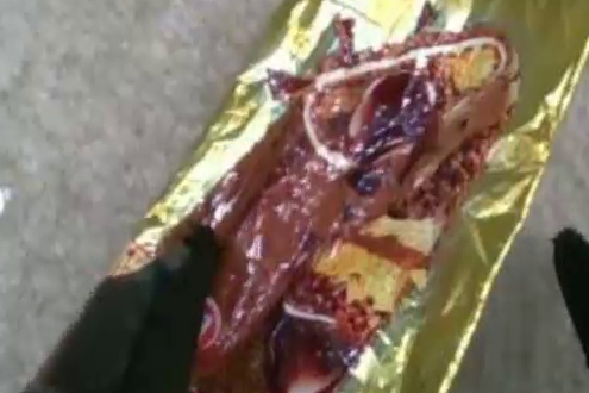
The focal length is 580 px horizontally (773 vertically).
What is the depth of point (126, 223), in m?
0.138
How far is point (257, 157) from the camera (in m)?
0.135
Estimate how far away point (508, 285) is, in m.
0.134
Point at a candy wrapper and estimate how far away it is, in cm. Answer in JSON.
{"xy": [365, 168], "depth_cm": 13.1}
